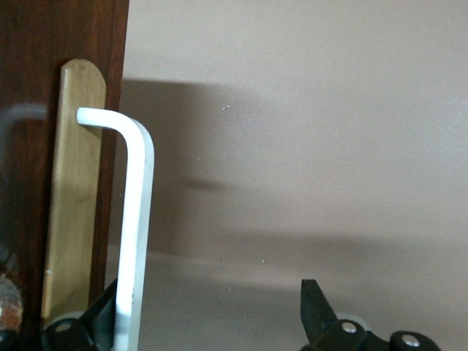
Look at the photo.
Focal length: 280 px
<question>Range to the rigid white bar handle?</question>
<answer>11.1 cm</answer>
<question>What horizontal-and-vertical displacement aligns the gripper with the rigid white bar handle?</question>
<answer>left: 2.7 cm, up: 7.8 cm</answer>
